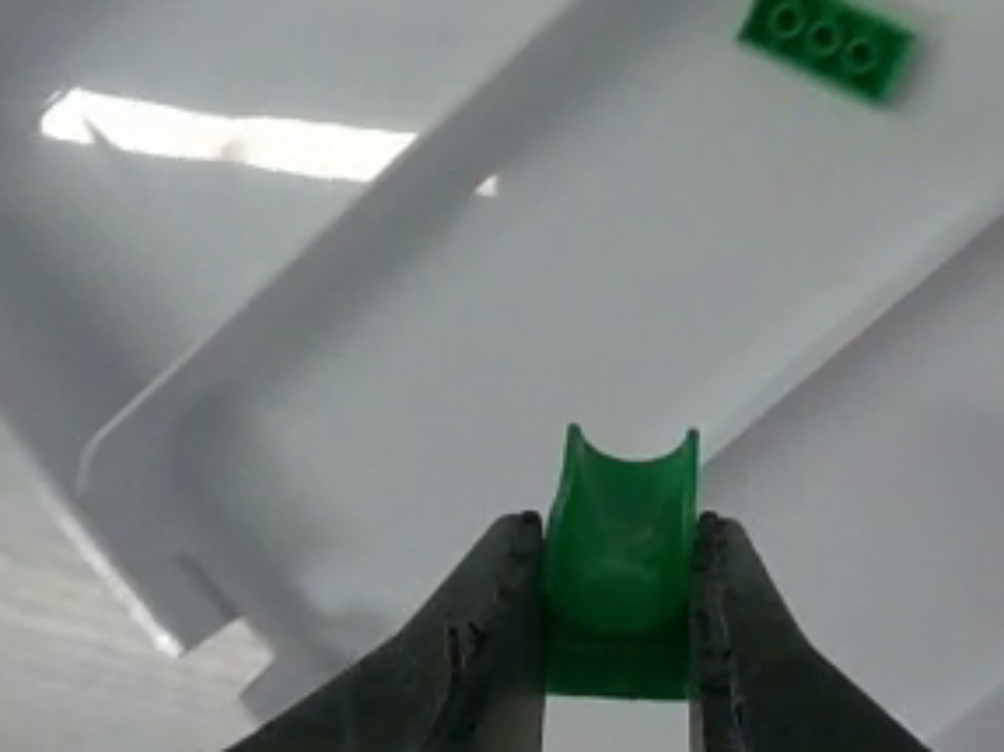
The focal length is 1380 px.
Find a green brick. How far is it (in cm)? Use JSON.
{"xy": [806, 26], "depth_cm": 27.1}
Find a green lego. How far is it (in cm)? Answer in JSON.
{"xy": [620, 526], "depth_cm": 13.6}
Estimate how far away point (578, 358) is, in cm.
29.1
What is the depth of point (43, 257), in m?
0.306
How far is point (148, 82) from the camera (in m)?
0.298
